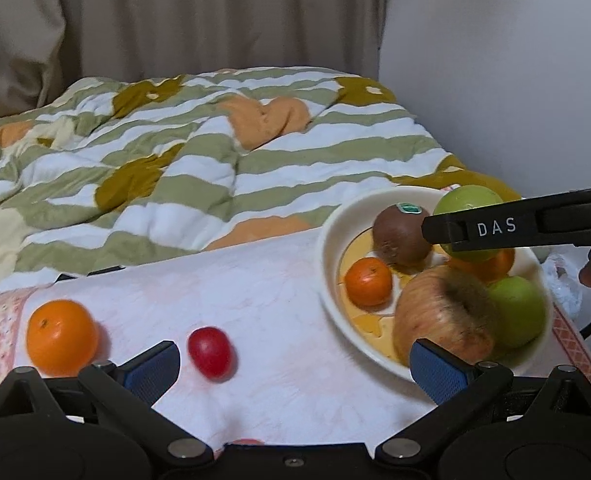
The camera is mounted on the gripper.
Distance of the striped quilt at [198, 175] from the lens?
62.3 centimeters
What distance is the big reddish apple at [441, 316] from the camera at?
19.1 centimeters
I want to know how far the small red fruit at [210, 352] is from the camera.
21.9 centimeters
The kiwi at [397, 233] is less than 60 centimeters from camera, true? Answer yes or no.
yes
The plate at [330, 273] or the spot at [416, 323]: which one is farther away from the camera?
the plate at [330, 273]
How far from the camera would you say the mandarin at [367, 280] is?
25.2 centimeters
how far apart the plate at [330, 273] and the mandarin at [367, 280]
3.1 centimeters
